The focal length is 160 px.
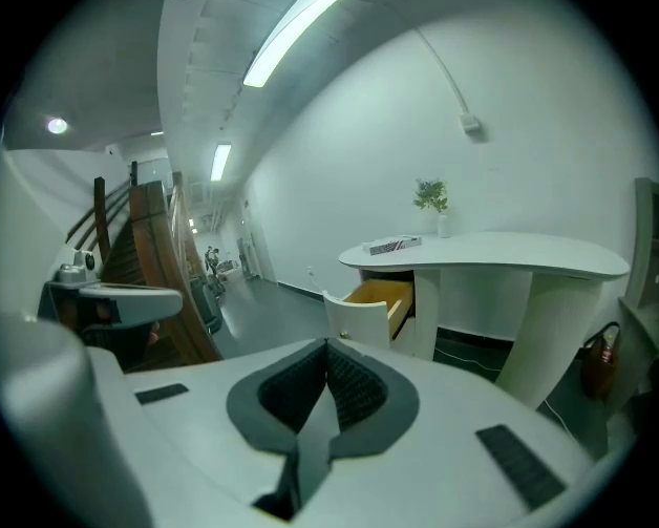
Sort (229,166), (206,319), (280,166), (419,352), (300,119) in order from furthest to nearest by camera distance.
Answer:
(229,166), (280,166), (206,319), (300,119), (419,352)

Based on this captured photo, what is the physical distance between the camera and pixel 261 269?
3468 mm

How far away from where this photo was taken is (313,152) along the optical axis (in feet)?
4.371

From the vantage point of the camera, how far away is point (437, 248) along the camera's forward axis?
21.85 inches

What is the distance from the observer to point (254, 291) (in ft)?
9.618

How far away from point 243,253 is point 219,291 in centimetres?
111.0

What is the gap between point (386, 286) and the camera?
0.693 metres

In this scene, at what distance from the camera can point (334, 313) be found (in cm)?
49.9

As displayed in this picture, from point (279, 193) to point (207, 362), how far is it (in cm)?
199.6

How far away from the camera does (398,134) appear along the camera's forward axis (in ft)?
2.592

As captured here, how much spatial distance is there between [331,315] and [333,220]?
1.079m

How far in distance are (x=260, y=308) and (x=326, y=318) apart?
111.5 cm

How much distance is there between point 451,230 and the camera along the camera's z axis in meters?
0.777

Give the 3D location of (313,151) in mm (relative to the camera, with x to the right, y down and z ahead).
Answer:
(-155, -1081, 1328)

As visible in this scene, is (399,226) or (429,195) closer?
(429,195)

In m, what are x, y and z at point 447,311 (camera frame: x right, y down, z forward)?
(0.793, 0.319, 0.901)

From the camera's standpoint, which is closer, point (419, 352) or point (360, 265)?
point (360, 265)

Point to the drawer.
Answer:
[379,298]
